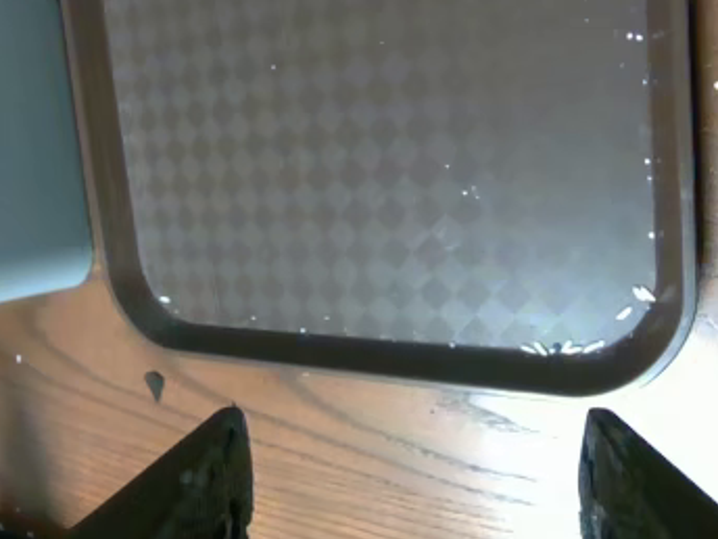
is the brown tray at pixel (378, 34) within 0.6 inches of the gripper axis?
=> No.
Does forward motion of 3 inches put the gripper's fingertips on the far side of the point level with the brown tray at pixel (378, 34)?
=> No.
